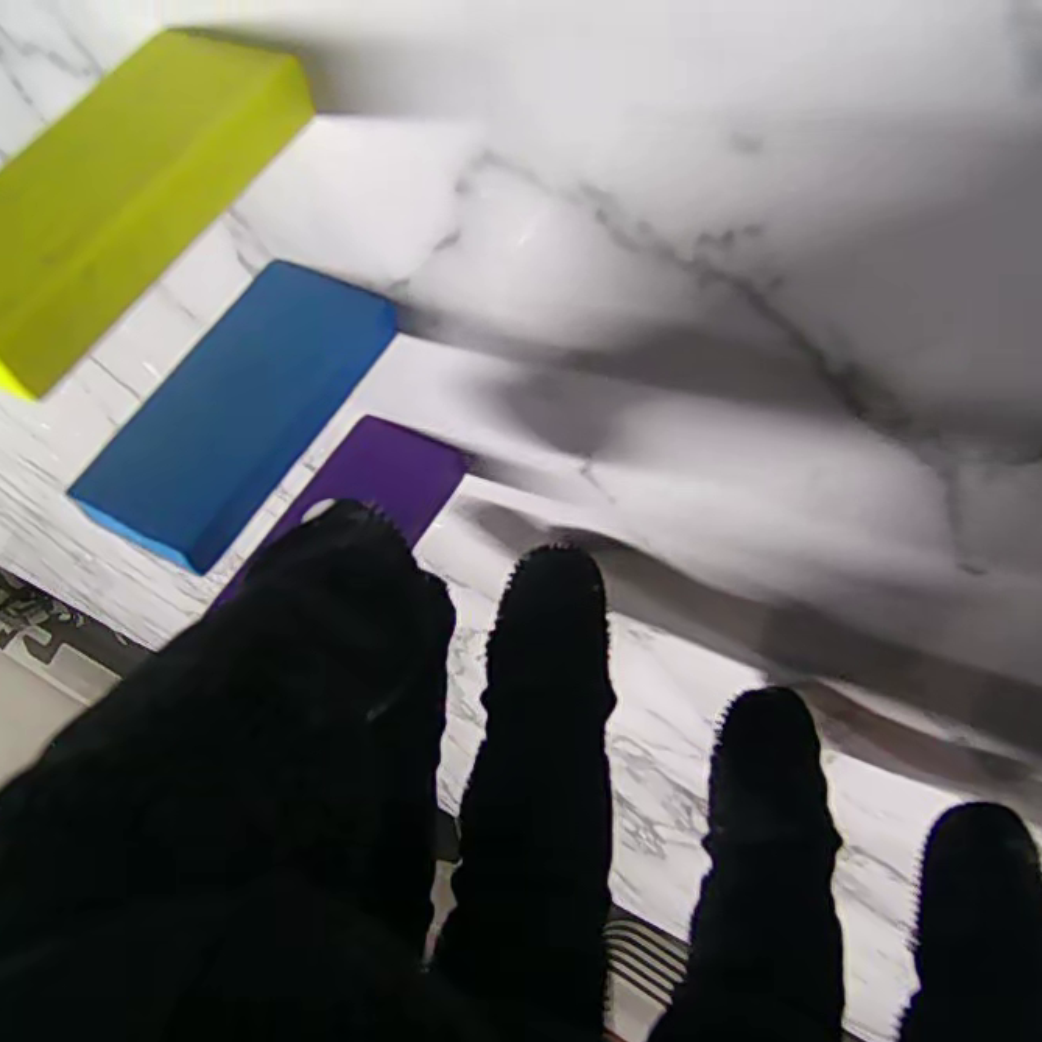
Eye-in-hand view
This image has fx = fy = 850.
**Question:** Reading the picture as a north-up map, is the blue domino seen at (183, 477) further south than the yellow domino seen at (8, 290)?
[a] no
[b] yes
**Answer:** b

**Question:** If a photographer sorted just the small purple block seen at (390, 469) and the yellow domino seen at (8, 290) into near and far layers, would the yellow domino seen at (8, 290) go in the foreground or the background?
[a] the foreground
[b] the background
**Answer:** a

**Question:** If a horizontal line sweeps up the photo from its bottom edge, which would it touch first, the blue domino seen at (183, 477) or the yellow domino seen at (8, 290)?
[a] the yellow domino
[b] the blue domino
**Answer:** b

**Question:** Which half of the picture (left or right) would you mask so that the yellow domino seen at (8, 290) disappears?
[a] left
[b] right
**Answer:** a

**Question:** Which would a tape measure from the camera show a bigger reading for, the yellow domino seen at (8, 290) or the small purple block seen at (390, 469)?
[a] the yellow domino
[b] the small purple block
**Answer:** b

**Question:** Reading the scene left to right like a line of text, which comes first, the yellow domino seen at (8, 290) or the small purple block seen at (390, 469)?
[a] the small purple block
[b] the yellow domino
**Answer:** b

